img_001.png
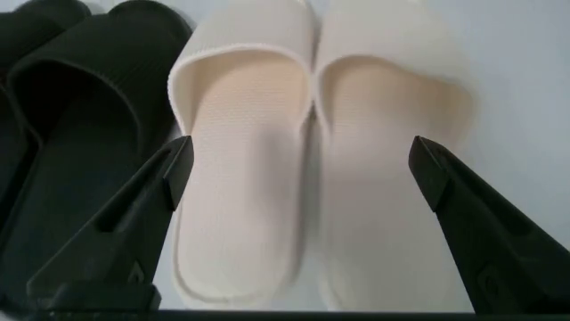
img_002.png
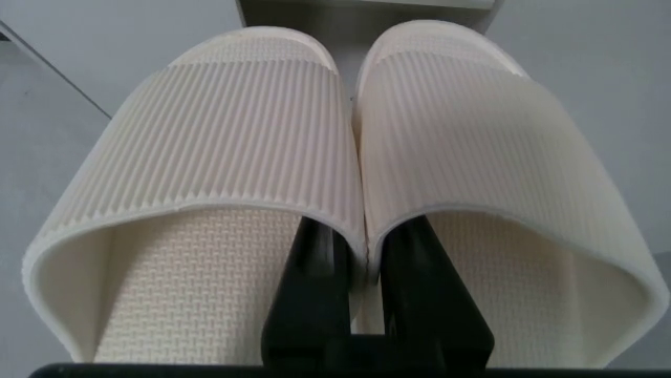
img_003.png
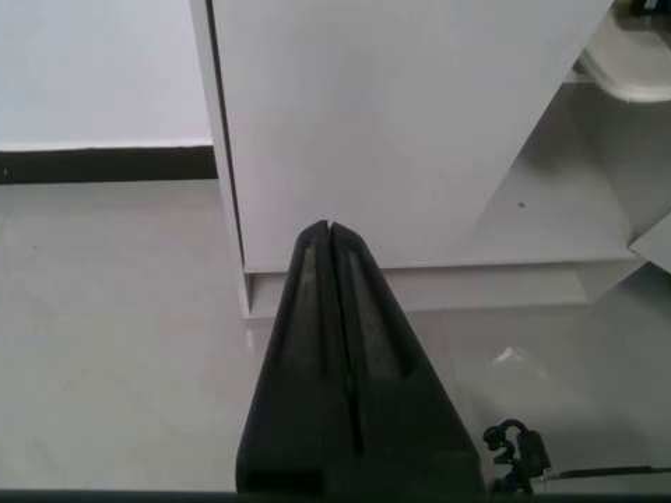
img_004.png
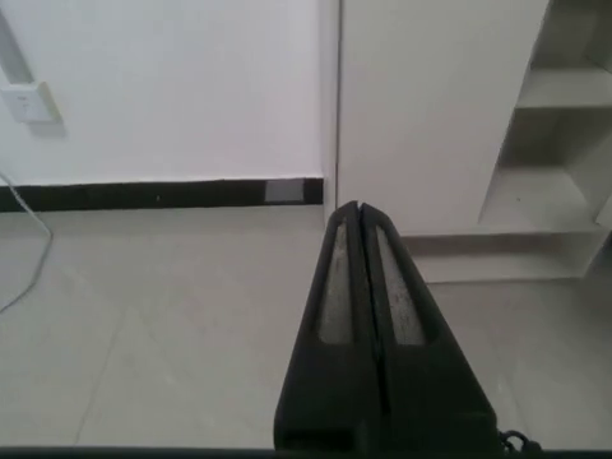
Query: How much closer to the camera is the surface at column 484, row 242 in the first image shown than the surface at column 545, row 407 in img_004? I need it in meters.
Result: 0.590 m.
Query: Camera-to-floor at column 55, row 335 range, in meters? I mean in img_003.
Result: Around 0.610 m.
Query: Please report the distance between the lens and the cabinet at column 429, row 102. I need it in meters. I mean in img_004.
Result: Around 0.592 m.
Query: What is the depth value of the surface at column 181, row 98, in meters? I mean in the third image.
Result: Around 0.661 m.
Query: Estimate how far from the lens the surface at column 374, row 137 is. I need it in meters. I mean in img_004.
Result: Around 0.623 m.
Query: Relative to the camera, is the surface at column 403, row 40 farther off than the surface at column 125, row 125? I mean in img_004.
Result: No.
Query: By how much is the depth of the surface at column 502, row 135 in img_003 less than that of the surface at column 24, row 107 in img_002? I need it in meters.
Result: 0.348 m.
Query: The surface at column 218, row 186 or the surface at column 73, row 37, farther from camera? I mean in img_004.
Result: The surface at column 218, row 186.
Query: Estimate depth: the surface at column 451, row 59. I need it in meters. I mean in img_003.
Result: Around 0.332 m.
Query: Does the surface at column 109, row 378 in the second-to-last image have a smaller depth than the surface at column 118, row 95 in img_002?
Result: No.
